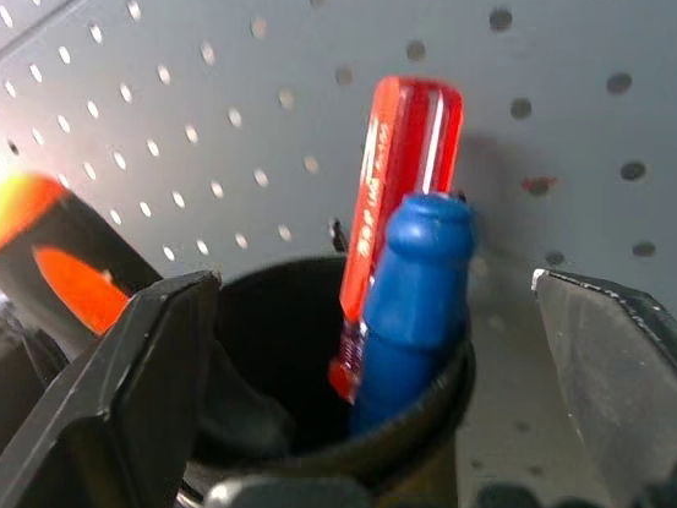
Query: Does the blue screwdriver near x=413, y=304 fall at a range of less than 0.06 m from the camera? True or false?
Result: False
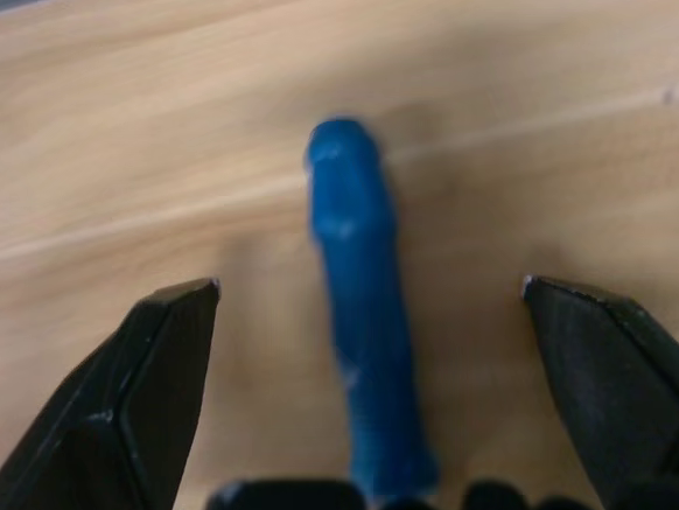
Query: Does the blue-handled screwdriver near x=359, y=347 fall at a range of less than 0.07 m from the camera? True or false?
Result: False
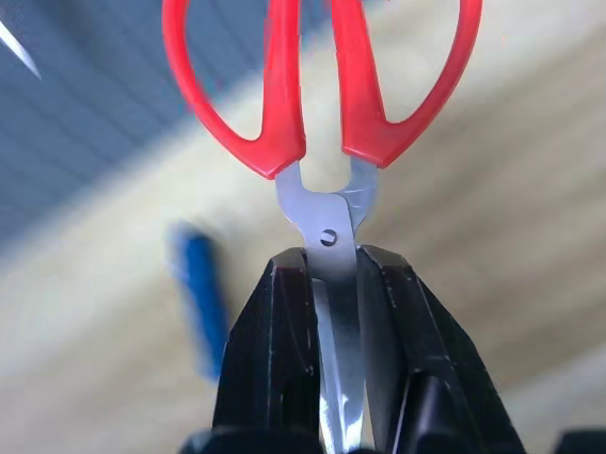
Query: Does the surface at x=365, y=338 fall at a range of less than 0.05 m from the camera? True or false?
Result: False
